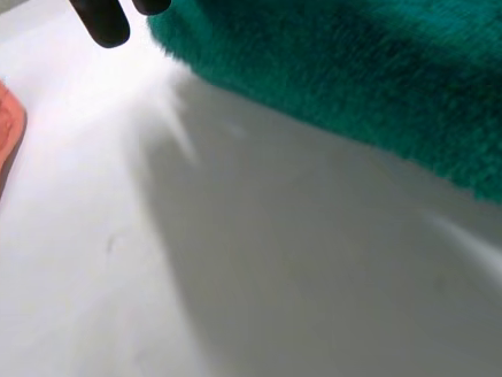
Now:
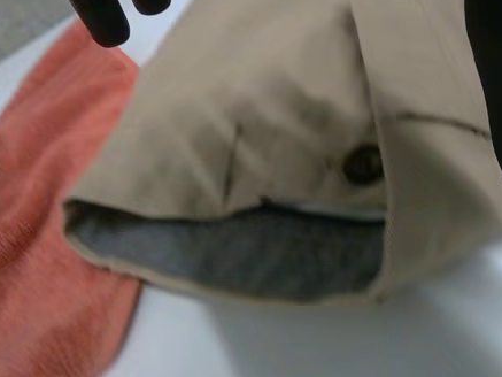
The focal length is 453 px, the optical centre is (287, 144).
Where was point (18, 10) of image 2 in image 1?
out of view
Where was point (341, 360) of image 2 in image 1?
out of view
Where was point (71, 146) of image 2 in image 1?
out of view
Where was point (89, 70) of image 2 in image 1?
out of view
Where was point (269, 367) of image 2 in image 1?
out of view
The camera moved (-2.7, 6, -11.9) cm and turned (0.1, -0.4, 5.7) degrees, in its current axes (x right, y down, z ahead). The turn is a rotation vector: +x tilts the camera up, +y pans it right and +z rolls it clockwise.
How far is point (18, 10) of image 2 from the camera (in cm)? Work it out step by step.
Same point in image 1: out of view, so can't triangulate
Estimated depth ≈ 64.2 cm
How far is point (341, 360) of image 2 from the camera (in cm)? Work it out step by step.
Same point in image 1: out of view, so can't triangulate
Estimated depth ≈ 16.1 cm
